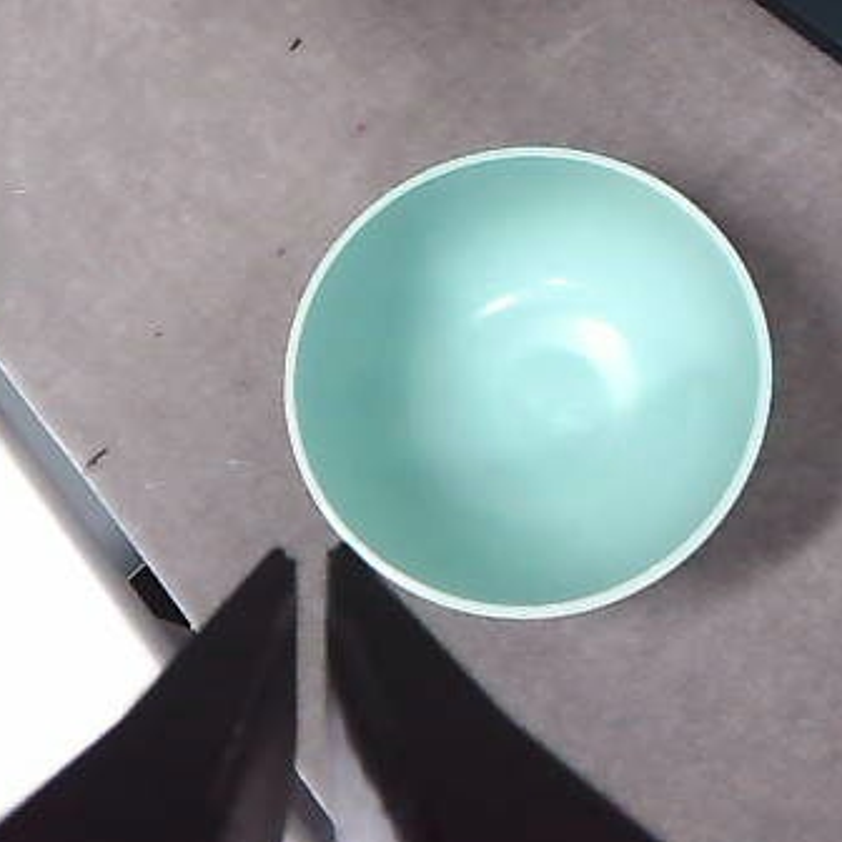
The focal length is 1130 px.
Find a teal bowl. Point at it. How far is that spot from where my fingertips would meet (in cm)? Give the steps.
Where the fingertips would meet: at (314, 586), depth ≈ 12.3 cm
Teal bowl: at (527, 357), depth ≈ 32.9 cm
Ahead = object depth − fingertip depth = 32.9 − 12.3 = 20.6 cm
Right of the fingertips ≈ 6.4 cm
Down from the fingertips ≈ -1.7 cm
Straight-line distance = √(ahead² + right² + down²) = √(20.6² + 6.4² + (-1.7)²) = 21.6 cm
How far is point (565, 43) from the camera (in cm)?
36.0
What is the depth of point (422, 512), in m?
0.310
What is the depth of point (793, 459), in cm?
30.5
